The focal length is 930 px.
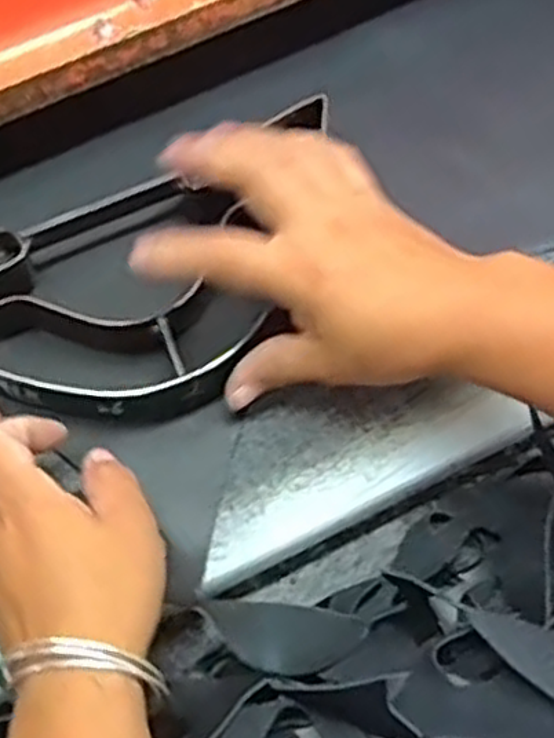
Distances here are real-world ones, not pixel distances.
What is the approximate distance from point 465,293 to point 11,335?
8.98 inches

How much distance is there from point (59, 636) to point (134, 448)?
0.12 metres

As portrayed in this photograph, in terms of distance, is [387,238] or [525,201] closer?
[387,238]

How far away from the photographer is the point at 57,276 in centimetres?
48.0

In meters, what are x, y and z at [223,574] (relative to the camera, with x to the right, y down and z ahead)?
(-0.025, 0.096, 0.426)

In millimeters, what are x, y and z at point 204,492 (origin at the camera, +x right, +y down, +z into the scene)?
(-35, 60, 447)

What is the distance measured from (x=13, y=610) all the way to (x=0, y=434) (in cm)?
7.6

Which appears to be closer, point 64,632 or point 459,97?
point 64,632

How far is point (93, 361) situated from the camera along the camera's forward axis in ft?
1.51

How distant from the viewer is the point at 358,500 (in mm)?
449

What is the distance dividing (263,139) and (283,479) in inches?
6.31

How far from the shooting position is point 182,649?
443 mm

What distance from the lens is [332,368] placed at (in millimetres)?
422

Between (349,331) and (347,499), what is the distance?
3.59 inches

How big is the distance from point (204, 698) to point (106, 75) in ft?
1.03

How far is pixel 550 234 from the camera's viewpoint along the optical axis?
51.6 cm

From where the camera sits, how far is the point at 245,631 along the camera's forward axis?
414 mm

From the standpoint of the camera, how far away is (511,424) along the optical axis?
0.46 meters

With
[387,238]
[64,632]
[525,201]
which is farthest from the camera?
[525,201]

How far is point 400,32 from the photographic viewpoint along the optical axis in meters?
0.56

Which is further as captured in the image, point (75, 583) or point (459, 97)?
point (459, 97)

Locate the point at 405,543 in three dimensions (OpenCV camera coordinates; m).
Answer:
(0.064, 0.087, 0.461)

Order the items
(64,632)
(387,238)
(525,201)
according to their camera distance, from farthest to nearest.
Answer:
(525,201), (387,238), (64,632)
